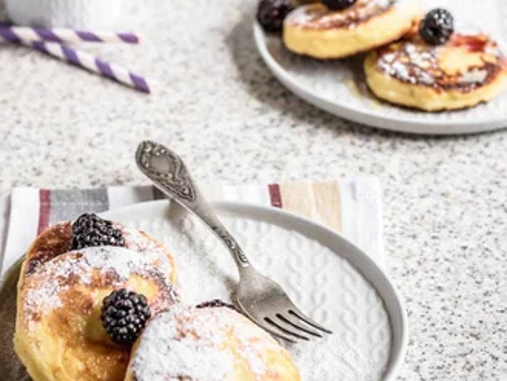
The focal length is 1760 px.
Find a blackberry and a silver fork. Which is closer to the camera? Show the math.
Blackberry: at (124, 315), depth ≈ 78.1 cm
Silver fork: at (250, 279), depth ≈ 86.4 cm
Compare the depths: 78.1 < 86.4
Closer: blackberry
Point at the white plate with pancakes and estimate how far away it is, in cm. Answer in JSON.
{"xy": [205, 278], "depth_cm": 87.4}
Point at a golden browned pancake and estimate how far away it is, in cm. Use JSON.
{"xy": [77, 320], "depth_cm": 79.5}
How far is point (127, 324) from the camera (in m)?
0.781
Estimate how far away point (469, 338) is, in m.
0.862
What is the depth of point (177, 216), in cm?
91.2
